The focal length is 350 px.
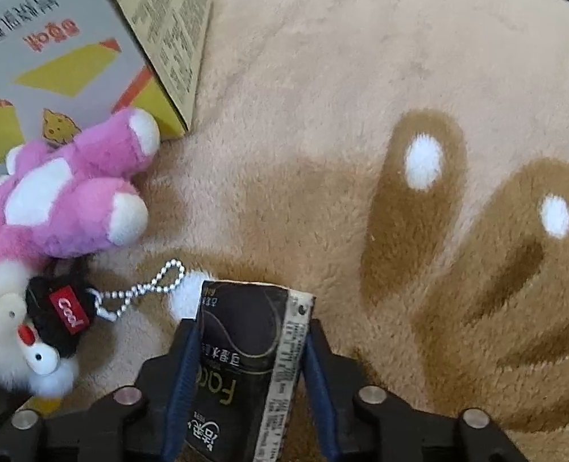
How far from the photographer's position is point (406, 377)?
0.125 m

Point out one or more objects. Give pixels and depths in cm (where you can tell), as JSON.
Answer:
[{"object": "tan rug", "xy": [365, 61], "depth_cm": 17.7}, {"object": "black tissue pack", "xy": [251, 374], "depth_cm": 10.5}, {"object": "bead chain", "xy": [143, 291]}]

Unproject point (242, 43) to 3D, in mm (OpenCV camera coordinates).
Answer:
(-24, -116, 194)

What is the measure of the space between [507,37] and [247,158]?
0.647 feet

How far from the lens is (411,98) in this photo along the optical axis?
0.164m

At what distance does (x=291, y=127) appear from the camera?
168 mm

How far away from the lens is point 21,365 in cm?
9.9

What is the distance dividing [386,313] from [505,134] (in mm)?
112

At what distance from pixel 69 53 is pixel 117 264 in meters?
0.102

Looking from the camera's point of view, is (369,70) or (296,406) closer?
(296,406)

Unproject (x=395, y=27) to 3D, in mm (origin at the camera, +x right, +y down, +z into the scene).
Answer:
(72, -126, 185)

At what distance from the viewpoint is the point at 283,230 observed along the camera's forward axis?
0.152 m

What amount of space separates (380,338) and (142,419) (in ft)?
0.312

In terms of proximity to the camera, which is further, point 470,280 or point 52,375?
point 470,280

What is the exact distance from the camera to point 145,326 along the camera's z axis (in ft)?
0.483

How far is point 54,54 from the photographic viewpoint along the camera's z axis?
0.342ft

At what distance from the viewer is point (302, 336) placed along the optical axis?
11.2 cm

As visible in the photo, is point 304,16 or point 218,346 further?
point 304,16
